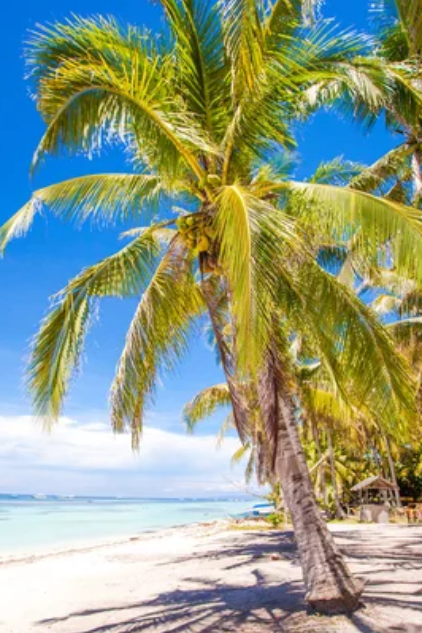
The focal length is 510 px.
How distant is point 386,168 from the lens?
32.1ft

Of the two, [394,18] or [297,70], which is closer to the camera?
[297,70]

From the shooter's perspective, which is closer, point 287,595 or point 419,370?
point 287,595

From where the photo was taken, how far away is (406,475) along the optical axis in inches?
1128

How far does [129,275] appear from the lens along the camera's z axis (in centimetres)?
695

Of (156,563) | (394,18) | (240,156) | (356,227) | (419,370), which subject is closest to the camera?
(356,227)

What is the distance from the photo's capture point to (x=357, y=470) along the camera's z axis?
96.0 ft

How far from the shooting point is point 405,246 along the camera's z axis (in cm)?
476

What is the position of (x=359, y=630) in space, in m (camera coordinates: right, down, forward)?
(1.43, 3.03, 4.79)

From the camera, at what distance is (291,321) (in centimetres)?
662

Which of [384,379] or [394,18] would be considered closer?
[384,379]

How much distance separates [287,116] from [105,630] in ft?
21.4

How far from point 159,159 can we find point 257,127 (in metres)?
1.23

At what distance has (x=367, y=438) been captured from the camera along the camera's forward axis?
71.3 ft

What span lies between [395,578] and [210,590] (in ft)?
8.89

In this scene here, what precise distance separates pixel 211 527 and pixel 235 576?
61.5 ft

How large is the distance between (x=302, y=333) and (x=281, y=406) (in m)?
1.50

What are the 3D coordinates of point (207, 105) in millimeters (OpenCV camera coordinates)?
(-56, -2566, 6372)

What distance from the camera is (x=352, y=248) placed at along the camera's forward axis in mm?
5866

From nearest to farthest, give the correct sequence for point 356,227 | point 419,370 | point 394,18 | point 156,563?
point 356,227
point 394,18
point 156,563
point 419,370

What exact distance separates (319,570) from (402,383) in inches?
89.1

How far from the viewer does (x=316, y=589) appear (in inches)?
213

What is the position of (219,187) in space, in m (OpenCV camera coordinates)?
(0.10, -1.48, 6.00)
